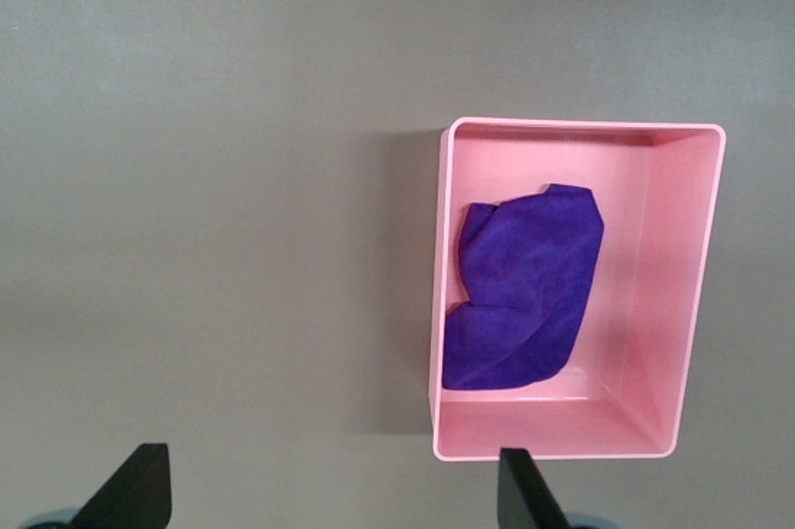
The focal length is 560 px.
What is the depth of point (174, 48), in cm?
53.2
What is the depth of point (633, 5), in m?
0.543
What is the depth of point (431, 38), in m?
0.542
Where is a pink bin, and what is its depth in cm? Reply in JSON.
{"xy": [612, 405], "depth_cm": 62.9}
